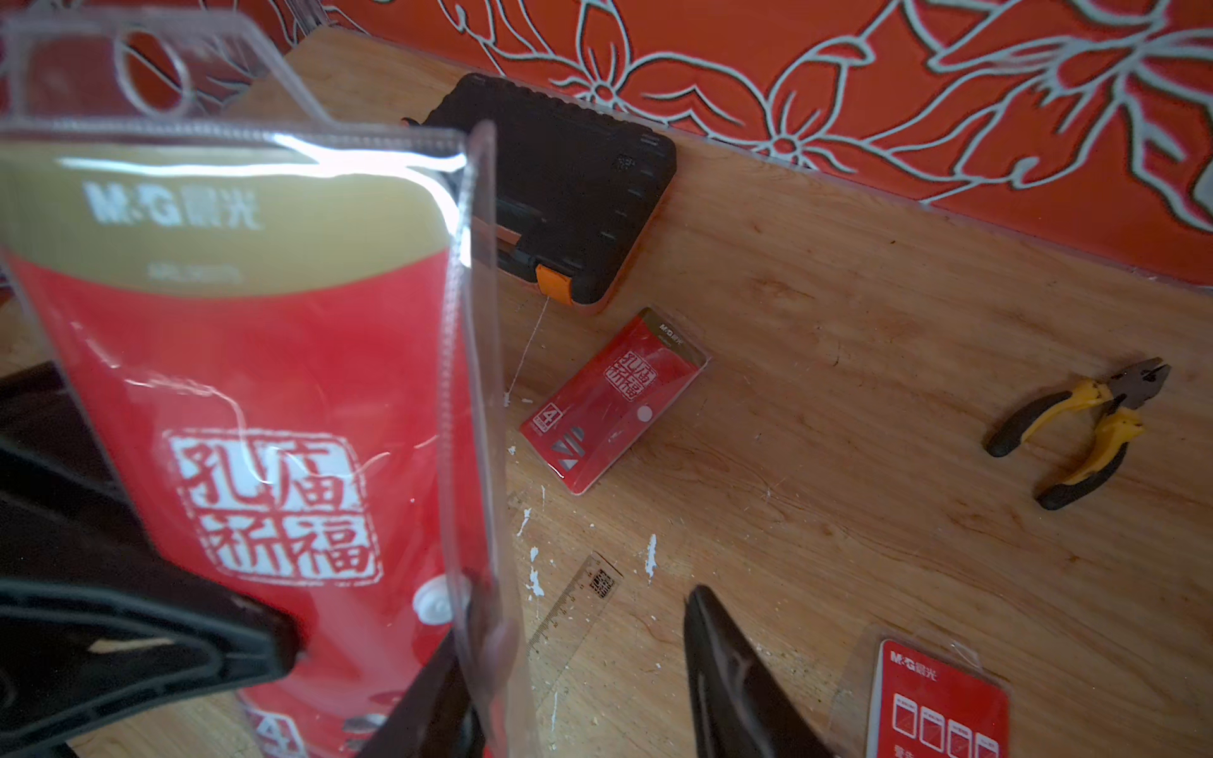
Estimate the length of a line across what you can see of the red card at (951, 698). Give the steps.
Real size ≈ 8.8 cm
Edge pixels: (872, 698), (1007, 698)
Size in pixels = 1007 - 872 = 135 px
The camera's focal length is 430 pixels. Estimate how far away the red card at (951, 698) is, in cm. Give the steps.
Depth = focal length * real size / size in pixels = 430 * 8.8 / 135 = 28.0 cm
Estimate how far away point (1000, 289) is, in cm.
40.1
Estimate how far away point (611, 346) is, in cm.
39.3
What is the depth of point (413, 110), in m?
0.559
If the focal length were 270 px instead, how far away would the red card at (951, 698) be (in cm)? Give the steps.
Depth = focal length * real size / size in pixels = 270 * 8.8 / 135 = 17.6 cm
